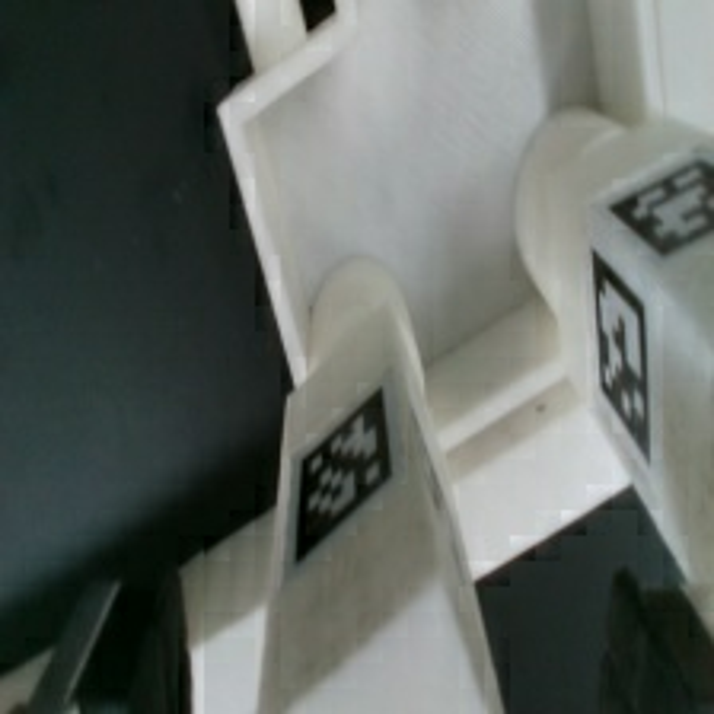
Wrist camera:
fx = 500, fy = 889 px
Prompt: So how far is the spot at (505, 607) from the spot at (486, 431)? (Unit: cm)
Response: It's about 5.6 cm.

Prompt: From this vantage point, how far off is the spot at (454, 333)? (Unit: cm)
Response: Roughly 16.3 cm from the viewpoint.

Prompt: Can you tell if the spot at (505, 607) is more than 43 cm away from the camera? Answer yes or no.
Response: No.

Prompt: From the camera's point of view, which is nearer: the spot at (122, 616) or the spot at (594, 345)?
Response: The spot at (122, 616) sits closer.

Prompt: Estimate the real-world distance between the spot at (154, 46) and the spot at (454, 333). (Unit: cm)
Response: It comes to 10.0 cm.

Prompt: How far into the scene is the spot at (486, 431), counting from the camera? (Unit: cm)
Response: Roughly 15.3 cm from the viewpoint.

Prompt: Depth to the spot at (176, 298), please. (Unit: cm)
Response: Maybe 15.4 cm.

